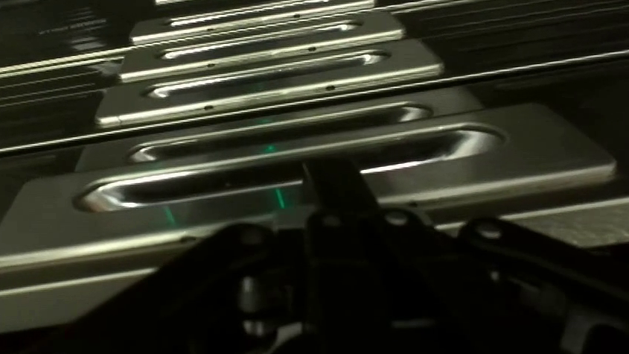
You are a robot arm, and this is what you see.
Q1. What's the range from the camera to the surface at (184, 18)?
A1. 0.48 m

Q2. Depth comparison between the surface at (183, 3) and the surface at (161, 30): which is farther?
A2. the surface at (183, 3)

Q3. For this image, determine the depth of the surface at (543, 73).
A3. 0.30 m

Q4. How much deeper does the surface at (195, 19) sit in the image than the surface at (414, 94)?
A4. 0.17 m

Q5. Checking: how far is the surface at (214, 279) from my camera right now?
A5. 0.11 m

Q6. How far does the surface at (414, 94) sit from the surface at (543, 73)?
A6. 0.07 m

